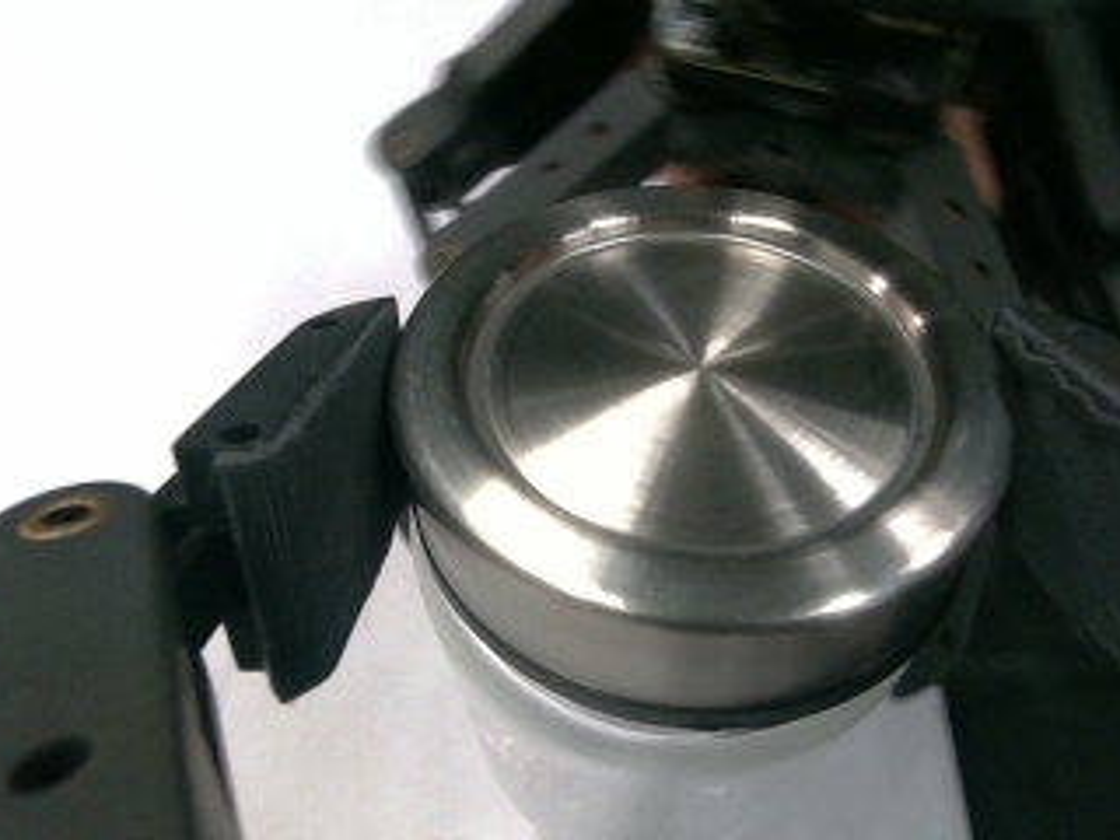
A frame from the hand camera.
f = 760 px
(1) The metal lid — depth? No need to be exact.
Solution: 3 inches
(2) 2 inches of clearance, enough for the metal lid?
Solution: no
